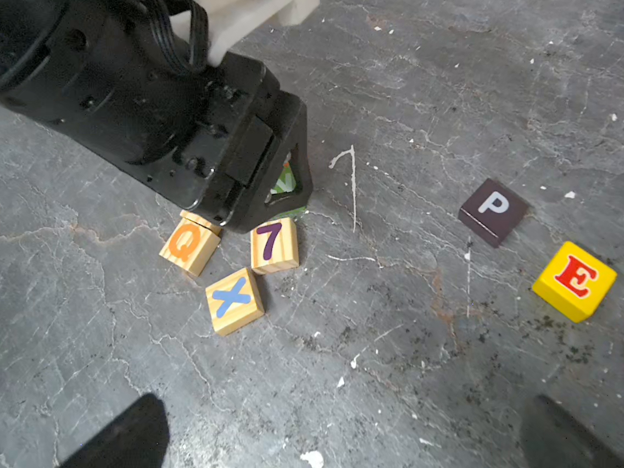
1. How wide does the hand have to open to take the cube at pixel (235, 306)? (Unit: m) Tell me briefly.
The estimated width of the cube at pixel (235, 306) is 0.033 m.
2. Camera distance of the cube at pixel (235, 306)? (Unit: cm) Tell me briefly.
The cube at pixel (235, 306) appears at a camera distance of 23.5 cm.
